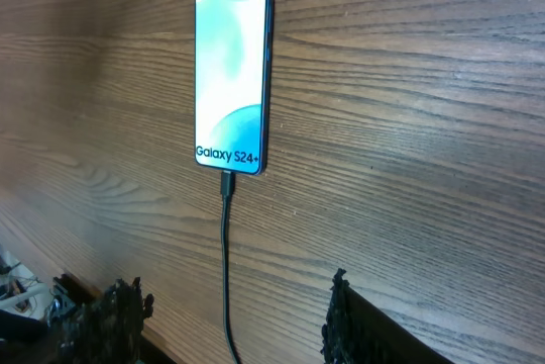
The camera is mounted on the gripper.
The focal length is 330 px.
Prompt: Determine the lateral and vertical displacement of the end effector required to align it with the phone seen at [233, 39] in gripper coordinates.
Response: Left: 0.5 cm / up: 6.5 cm

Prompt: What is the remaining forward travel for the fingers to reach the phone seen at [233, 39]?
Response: About 21.6 cm

